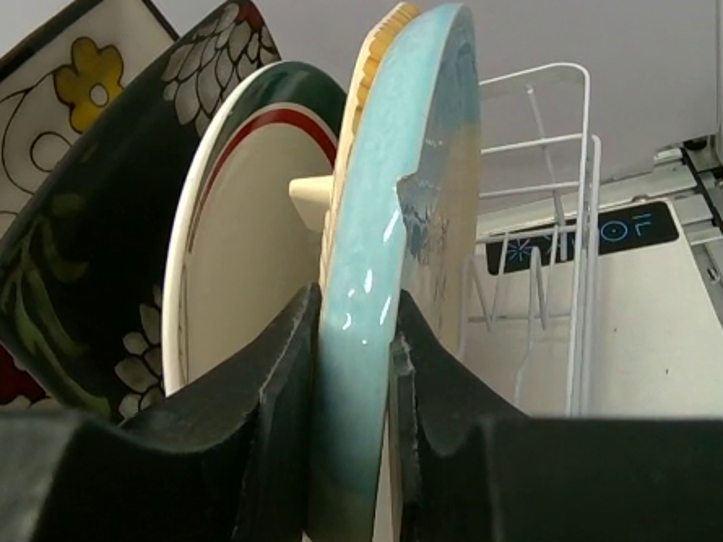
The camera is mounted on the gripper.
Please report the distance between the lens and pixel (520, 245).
Roughly 39.2 cm from the viewpoint.

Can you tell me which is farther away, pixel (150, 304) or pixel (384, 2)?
Pixel (384, 2).

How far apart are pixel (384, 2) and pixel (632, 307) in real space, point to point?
Somewhere around 21.9 cm.

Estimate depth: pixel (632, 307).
33.7 cm or so.

